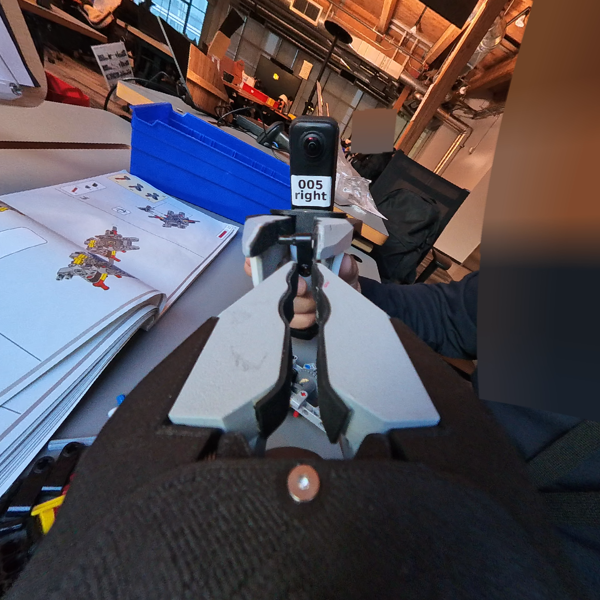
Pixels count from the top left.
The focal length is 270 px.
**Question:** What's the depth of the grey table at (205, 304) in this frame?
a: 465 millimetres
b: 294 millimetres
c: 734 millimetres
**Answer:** b

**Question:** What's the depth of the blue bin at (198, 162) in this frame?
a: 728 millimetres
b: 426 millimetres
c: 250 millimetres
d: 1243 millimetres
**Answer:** b

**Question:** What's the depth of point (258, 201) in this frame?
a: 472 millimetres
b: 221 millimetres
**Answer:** a

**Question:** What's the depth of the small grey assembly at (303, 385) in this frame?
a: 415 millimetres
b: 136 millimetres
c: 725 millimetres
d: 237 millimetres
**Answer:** d

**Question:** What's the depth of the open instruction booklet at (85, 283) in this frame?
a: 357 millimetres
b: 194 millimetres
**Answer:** b

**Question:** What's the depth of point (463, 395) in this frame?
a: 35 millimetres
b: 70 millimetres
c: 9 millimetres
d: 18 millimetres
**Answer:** b

